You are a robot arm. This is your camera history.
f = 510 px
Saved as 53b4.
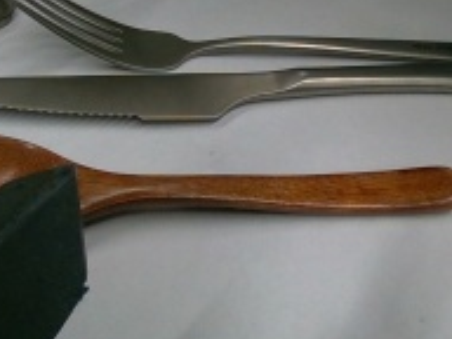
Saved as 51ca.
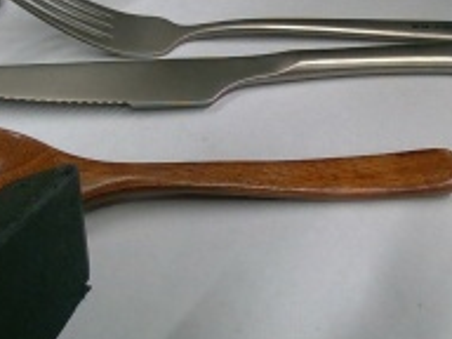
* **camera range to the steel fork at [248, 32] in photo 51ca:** 19.3 cm
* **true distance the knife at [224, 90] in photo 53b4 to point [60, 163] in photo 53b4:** 6.3 cm
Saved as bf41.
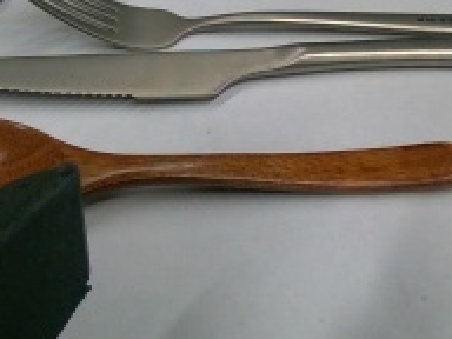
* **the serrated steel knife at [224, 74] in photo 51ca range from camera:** 17.6 cm
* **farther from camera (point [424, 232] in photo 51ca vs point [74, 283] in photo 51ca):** point [424, 232] in photo 51ca
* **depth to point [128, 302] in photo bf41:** 12.8 cm
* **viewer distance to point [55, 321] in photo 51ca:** 8.3 cm
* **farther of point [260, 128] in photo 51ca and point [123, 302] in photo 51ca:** point [260, 128] in photo 51ca
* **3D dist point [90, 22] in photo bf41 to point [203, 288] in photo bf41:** 10.5 cm
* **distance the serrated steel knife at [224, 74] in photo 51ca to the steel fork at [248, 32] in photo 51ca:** 2.7 cm
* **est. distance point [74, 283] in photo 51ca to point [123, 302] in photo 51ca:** 4.4 cm
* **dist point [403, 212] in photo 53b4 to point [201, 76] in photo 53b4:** 8.4 cm
